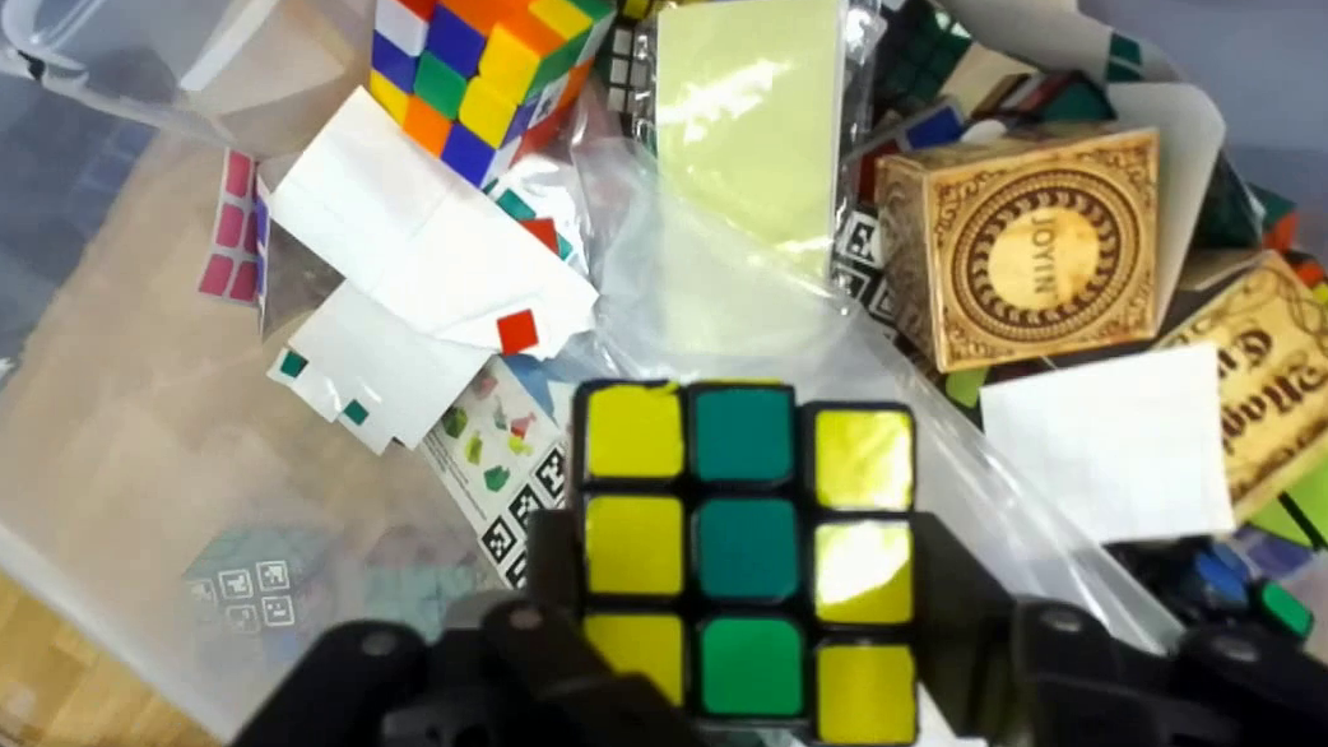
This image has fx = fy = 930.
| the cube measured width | 5.1 cm |
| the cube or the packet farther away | the packet |
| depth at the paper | 26.5 cm |
